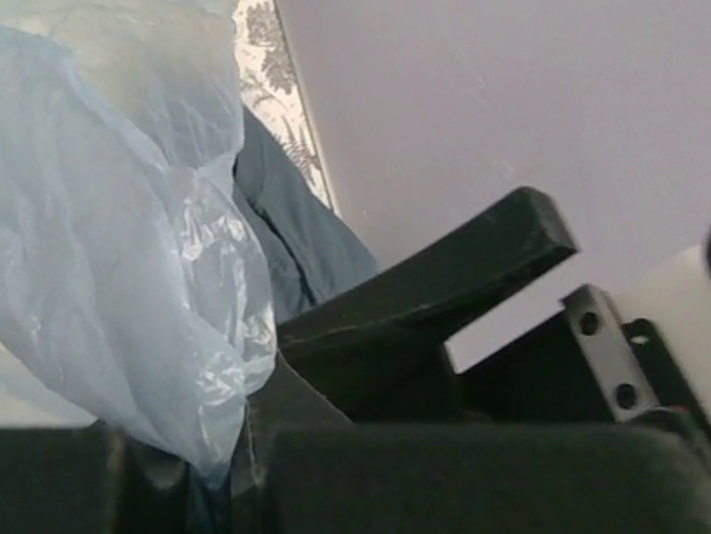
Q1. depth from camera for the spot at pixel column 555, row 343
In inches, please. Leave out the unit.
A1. 8.1

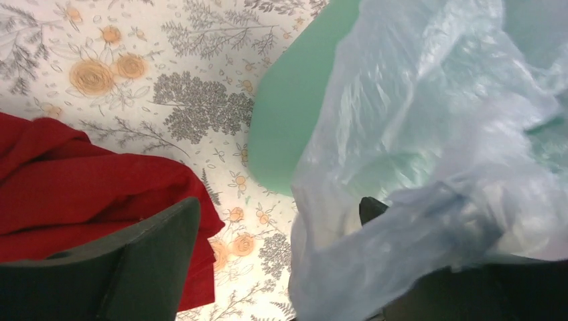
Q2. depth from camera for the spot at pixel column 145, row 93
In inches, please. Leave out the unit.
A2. 12.8

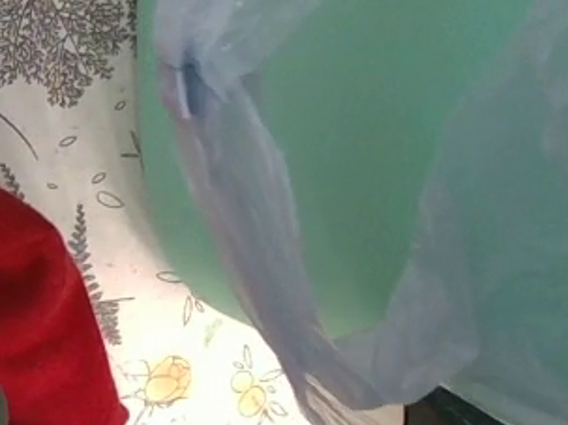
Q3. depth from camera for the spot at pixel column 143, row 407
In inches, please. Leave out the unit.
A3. 10.8

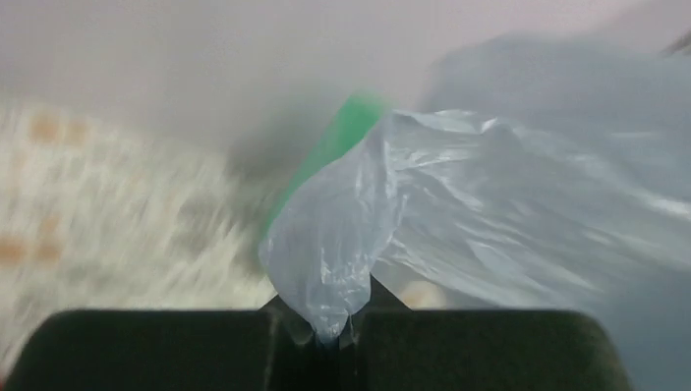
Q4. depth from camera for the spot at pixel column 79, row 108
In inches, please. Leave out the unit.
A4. 25.2

